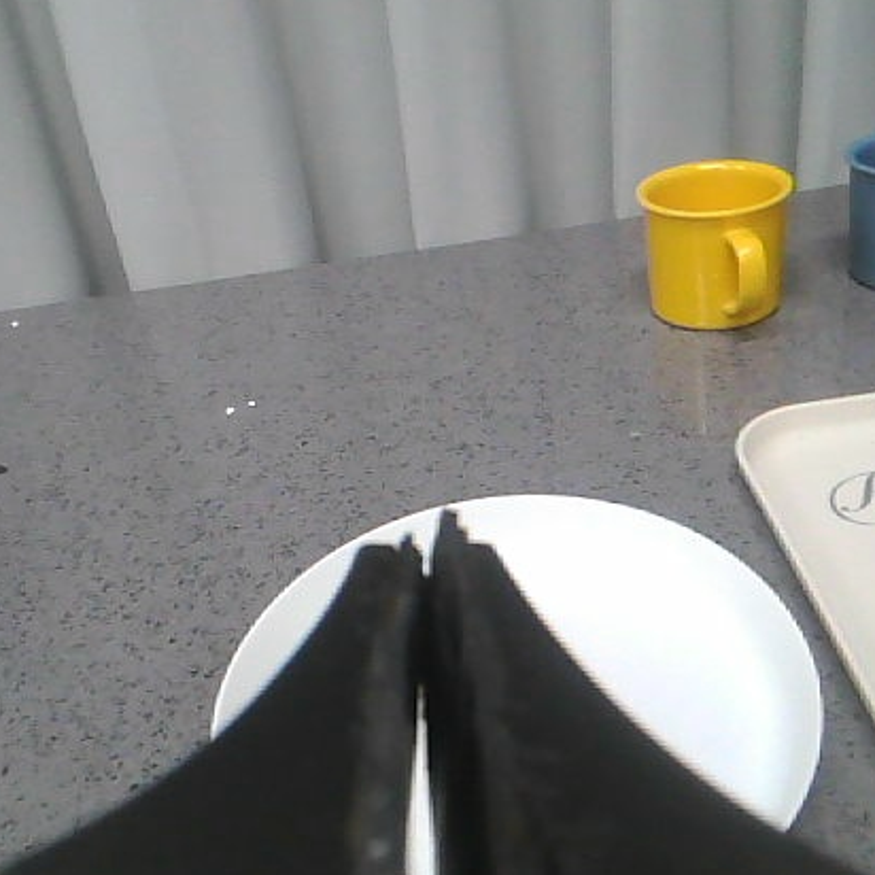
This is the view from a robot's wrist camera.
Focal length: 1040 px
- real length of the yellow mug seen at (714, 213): 94 millimetres.
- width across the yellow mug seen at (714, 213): 67 millimetres.
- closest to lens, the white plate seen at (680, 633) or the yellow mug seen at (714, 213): The white plate.
